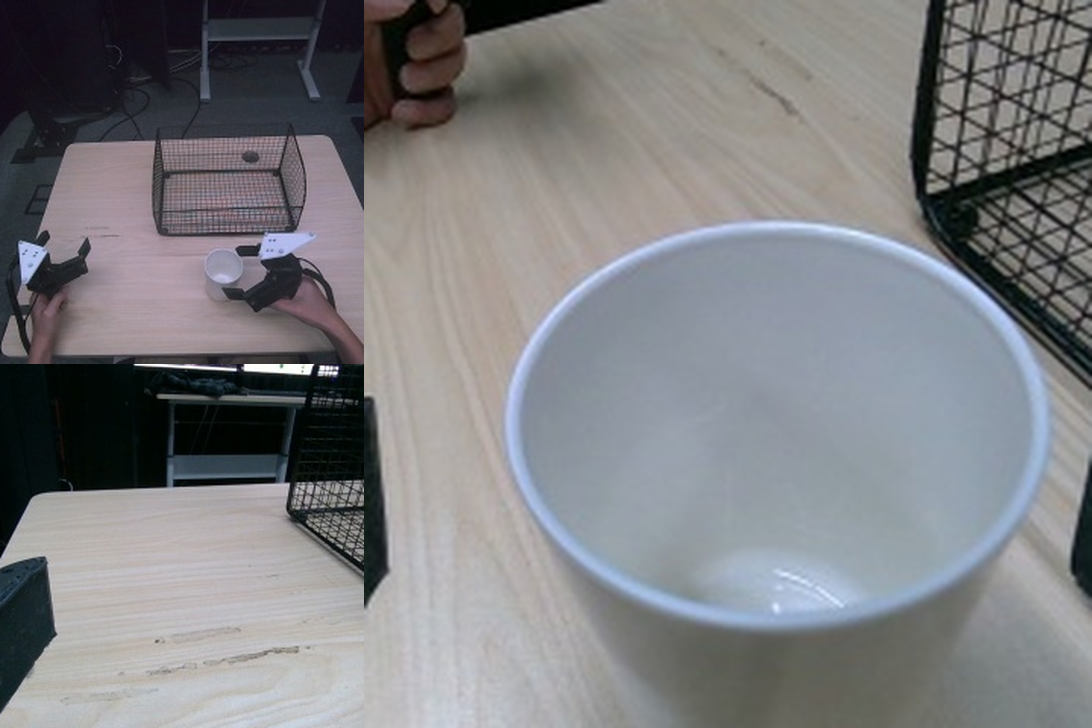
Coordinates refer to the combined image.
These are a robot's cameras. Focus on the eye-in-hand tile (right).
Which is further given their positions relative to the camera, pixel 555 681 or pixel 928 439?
pixel 555 681

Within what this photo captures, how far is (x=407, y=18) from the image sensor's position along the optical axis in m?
0.336

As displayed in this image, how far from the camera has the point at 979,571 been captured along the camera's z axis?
0.087m

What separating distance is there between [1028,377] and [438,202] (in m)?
0.298

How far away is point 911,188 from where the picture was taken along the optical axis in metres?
0.317

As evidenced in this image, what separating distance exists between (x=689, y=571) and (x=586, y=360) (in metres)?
0.066

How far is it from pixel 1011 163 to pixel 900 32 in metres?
0.142

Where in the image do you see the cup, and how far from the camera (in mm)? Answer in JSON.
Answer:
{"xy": [776, 478], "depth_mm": 163}

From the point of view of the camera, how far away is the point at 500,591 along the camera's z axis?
0.193m

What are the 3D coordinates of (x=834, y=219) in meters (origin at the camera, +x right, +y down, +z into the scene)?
(0.042, -0.057, 0.304)

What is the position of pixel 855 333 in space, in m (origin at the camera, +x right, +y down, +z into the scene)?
(0.022, -0.006, 0.138)

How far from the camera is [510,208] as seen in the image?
320 millimetres

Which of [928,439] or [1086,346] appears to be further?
[1086,346]

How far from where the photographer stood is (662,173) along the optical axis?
0.334m

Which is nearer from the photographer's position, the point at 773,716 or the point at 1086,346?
the point at 773,716

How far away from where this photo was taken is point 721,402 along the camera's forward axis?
0.151 meters

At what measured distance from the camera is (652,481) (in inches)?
5.89

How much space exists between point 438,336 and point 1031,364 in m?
0.223
